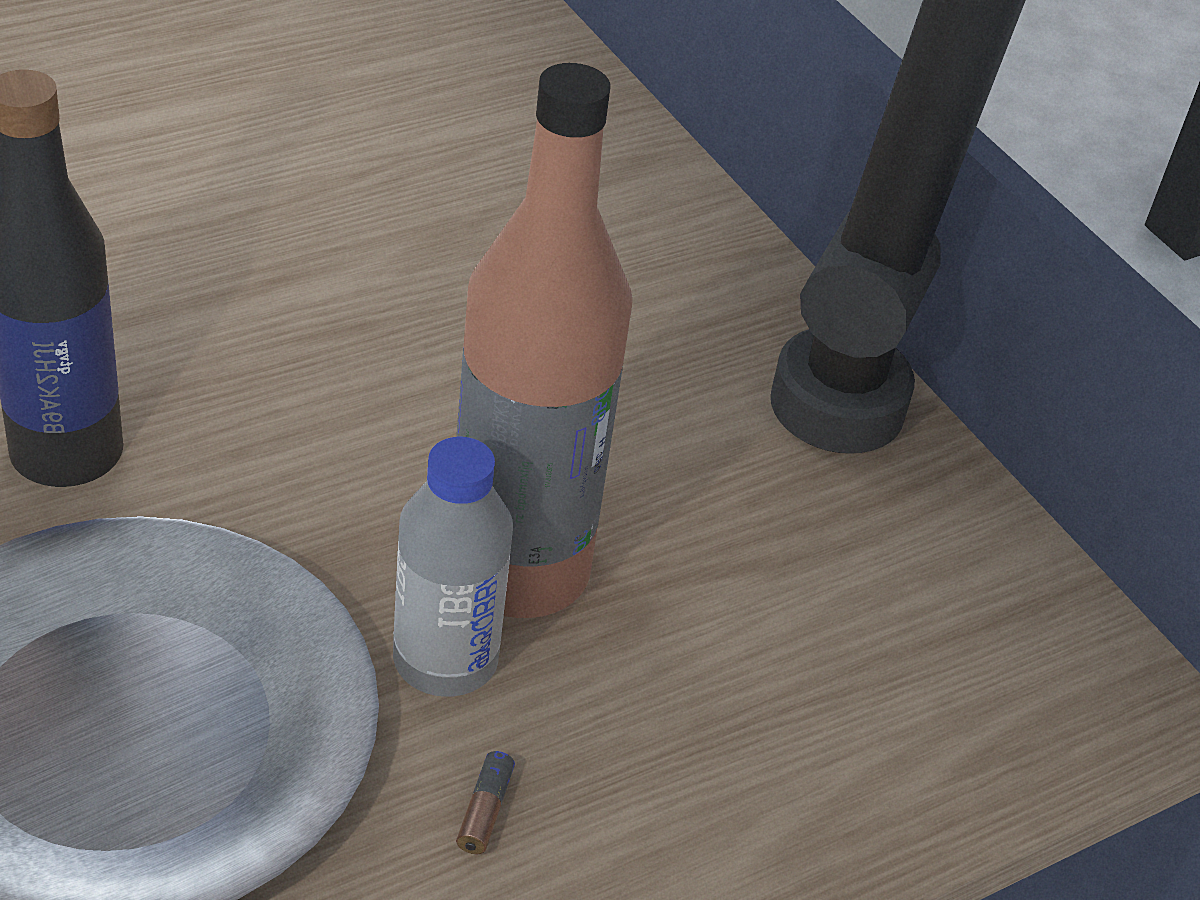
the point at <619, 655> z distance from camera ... 978 mm.
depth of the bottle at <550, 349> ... 859 mm.
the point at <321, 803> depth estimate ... 876 mm.
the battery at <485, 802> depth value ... 889 mm.
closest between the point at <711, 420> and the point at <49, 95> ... The point at <49, 95>.
